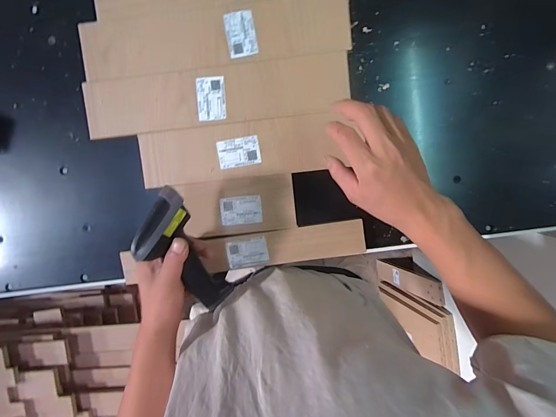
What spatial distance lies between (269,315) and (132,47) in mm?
418

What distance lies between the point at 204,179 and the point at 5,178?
328mm

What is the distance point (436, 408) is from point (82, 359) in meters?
1.14

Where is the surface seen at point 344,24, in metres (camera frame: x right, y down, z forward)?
(0.091, -0.254, 0.465)

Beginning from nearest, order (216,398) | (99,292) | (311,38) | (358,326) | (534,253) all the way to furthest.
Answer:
(216,398)
(358,326)
(311,38)
(534,253)
(99,292)

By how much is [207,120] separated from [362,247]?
0.959ft

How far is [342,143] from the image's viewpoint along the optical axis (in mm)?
371

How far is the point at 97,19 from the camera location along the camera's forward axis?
1.565 ft

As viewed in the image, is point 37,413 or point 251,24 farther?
point 37,413

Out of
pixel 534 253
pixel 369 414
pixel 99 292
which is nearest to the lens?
pixel 369 414

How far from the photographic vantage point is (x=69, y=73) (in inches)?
19.79

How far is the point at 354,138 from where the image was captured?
36.8 centimetres

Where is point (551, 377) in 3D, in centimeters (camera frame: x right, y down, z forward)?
(21.7, 13.4, 27.0)

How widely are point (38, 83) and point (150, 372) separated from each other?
17.87 inches

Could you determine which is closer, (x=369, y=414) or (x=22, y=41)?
(x=369, y=414)

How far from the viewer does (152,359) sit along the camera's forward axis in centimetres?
41.9

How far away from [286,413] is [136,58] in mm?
483

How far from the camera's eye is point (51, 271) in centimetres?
54.1

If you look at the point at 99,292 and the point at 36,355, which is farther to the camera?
the point at 99,292

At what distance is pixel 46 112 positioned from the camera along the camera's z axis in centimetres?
51.0

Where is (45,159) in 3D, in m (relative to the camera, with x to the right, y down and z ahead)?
(-0.358, -0.076, 0.520)

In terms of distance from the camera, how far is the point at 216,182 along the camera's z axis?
495mm

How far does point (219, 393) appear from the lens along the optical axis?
0.32 m
